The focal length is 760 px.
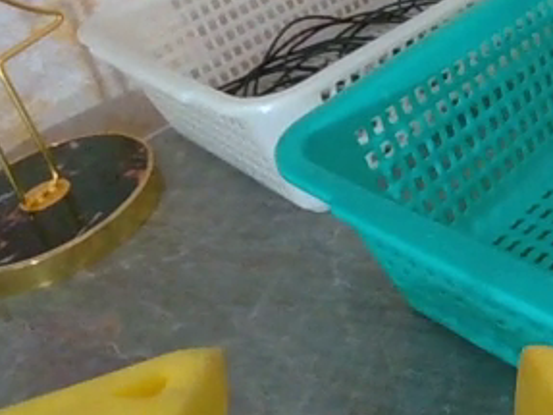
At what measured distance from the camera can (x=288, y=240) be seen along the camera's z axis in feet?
1.51

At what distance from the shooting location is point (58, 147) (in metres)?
0.60

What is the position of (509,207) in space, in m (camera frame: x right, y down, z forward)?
(0.131, 0.000, 0.415)

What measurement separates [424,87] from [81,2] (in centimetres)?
36.7

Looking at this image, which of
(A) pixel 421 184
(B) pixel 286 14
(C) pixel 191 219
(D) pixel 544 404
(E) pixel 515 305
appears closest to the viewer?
(D) pixel 544 404

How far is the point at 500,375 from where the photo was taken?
338 millimetres

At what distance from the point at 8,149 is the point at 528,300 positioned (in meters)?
0.52

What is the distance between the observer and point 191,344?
0.42m

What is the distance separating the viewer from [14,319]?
18.86 inches

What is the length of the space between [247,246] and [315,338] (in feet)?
0.31

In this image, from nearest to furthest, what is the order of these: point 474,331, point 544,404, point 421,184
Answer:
point 544,404 → point 474,331 → point 421,184

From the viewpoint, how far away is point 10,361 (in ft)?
1.47

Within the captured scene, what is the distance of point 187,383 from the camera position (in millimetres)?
84

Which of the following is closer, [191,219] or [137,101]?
[191,219]

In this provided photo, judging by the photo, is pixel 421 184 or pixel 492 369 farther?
pixel 421 184

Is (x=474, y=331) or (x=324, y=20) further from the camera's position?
(x=324, y=20)

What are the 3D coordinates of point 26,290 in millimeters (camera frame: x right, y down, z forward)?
(-153, 49, 497)

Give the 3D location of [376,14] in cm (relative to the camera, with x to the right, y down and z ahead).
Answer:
(8.8, -16.9, 64.6)

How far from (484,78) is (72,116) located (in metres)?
0.39

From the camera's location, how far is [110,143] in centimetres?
58.5

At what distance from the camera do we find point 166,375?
0.285 feet

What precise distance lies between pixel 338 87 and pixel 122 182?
0.20 meters

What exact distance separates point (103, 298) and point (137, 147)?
0.14m
